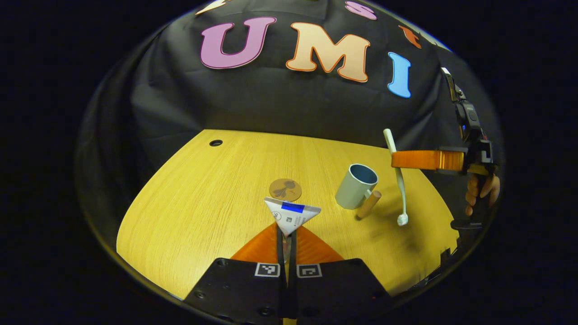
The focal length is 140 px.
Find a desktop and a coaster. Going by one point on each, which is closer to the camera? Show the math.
Desktop: at (193, 207), depth ≈ 26.4 cm
Coaster: at (285, 190), depth ≈ 35.6 cm
Comparison: 26.4 < 35.6
Closer to the camera: desktop
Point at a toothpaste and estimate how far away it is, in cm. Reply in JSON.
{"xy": [292, 216], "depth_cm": 11.9}
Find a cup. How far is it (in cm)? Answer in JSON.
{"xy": [356, 185], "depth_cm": 27.4}
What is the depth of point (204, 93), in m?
0.45
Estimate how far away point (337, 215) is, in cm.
30.3
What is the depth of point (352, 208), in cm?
31.4
